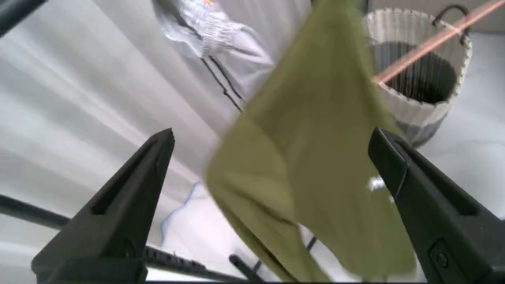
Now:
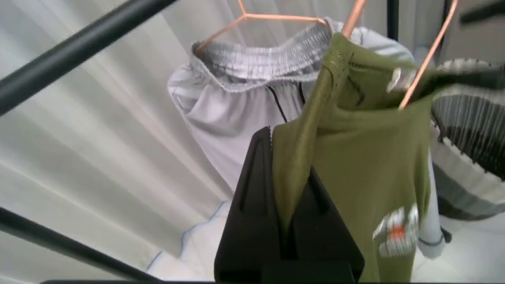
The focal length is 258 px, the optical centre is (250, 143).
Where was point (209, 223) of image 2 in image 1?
[186, 207]
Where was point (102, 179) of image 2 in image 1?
[65, 181]
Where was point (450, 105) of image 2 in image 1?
[380, 52]
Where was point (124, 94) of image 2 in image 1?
[69, 88]
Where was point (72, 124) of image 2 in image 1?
[18, 127]
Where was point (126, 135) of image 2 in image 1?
[80, 131]
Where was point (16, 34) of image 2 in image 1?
out of view
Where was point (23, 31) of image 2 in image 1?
out of view
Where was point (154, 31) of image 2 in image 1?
[87, 18]
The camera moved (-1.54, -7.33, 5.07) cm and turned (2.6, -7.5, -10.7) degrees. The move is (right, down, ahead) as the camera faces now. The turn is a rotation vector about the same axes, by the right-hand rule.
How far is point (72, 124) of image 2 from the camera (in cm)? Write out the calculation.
Match in image 1: (18, 127)
Lens distortion: small
Without the rotation = (18, 127) rotated by (-2.6, 7.5, 10.7) degrees = (79, 104)
Disparity in y = 104 - 124 = -20 px
Pixels from centre = 104 - 143 = -39 px
Depth = (focal length * move down - pixels from centre * move ahead) / disparity = (258 * (-7.33) - (-39) * 5.07) / (-20) = (-1891.14 - (-197.73)) / (-20) = -1693.41 / (-20) = 84.7 cm
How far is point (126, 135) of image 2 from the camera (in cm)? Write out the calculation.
Match in image 1: (80, 131)
Lens distortion: small
Without the rotation = (80, 131) rotated by (-2.6, 7.5, 10.7) degrees = (129, 117)
Disparity in y = 117 - 135 = -18 px
Pixels from centre = 117 - 143 = -26 px
Depth = (focal length * move down - pixels from centre * move ahead) / disparity = (258 * (-7.33) - (-26) * 5.07) / (-18) = (-1891.14 - (-131.82)) / (-18) = -1759.32 / (-18) = 97.7 cm
